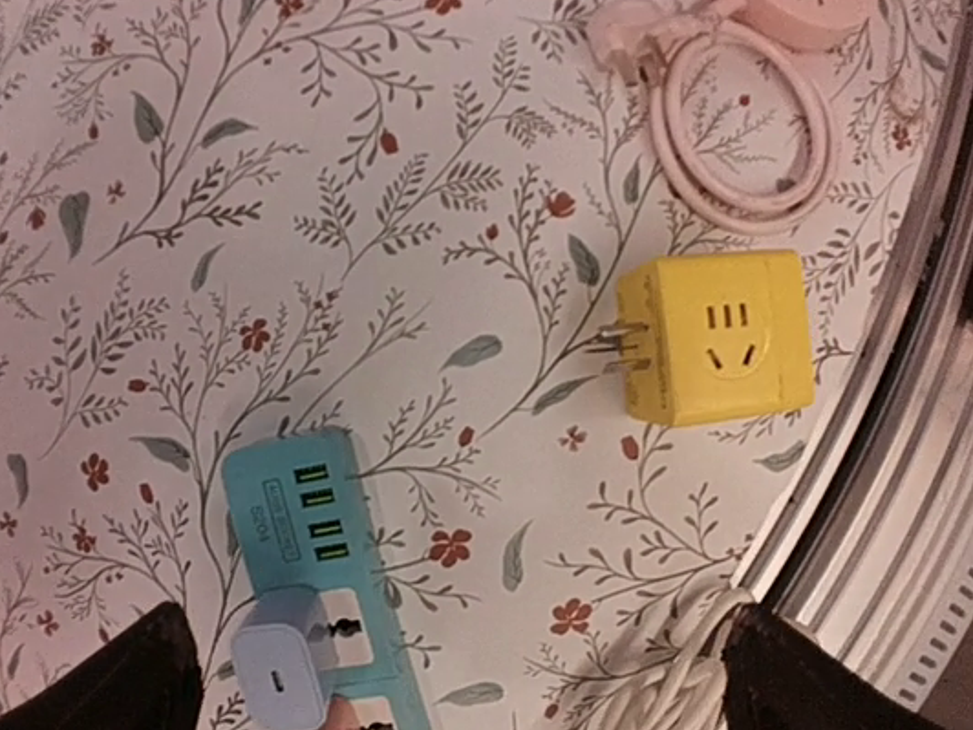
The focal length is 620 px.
The yellow cube adapter lies ahead of the gripper tips, along the gripper axis, by 12.1 cm.
Centering the claw on the yellow cube adapter means moving it 8.5 cm right and 0.1 cm up.
Seen from the camera, the teal power strip lies at a depth of 22.5 cm.
